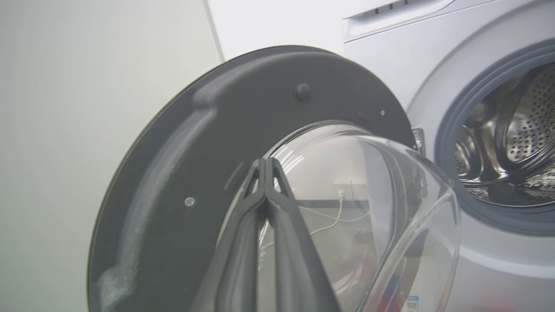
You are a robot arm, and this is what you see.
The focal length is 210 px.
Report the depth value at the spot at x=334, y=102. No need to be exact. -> Roughly 0.24 m.
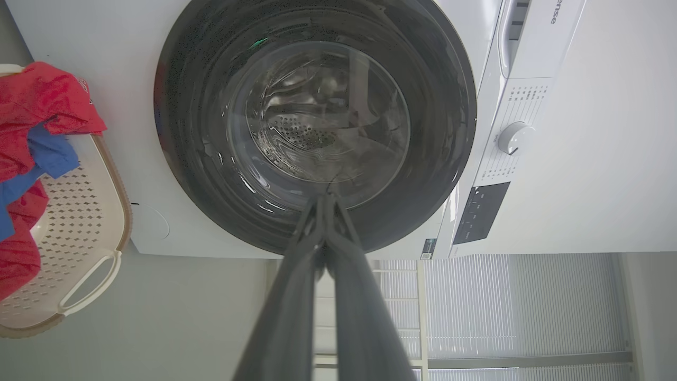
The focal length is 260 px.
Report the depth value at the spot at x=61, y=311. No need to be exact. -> Roughly 0.32 m.
